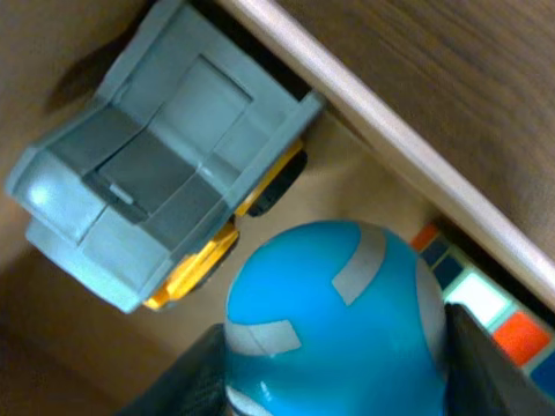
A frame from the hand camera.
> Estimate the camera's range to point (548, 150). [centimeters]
I'd estimate 15.3 cm.
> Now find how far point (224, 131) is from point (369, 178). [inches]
approx 3.2 in
